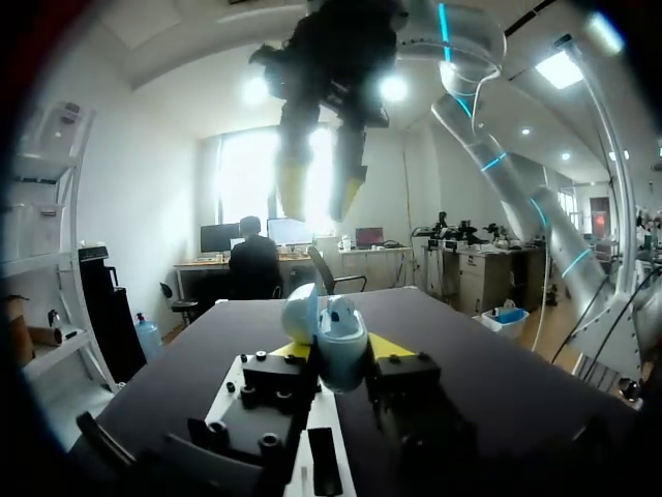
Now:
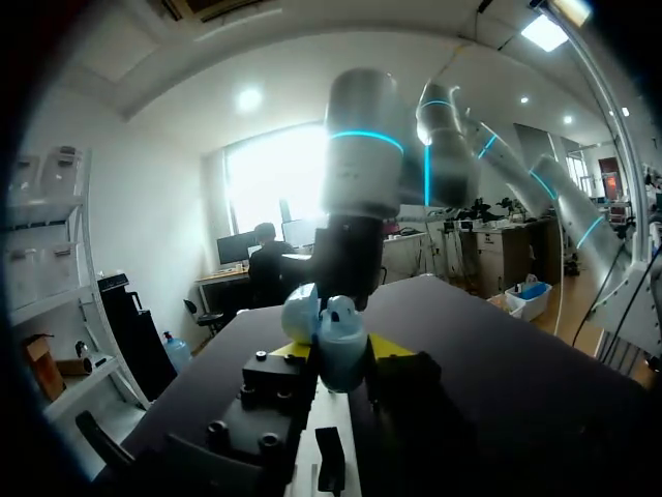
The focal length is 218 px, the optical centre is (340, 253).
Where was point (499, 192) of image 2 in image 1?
[487, 216]
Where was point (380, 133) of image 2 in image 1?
moved
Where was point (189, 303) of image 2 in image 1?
[165, 287]
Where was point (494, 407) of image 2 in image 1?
[487, 413]
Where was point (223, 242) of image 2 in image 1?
[207, 230]
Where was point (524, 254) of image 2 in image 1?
[505, 279]
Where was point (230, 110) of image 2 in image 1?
[233, 98]
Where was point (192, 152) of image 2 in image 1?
[190, 134]
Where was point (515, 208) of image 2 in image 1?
[501, 235]
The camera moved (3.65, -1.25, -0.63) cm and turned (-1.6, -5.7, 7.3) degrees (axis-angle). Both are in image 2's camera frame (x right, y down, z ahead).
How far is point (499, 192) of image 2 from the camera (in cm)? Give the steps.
Match in image 1: (487, 216)
Lens distortion: too large to triangulate
Depth by eye ≈ 271.3 cm
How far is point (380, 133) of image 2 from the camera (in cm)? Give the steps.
Match in image 1: it moved, so can't triangulate
Depth by eye ≈ 19.3 cm
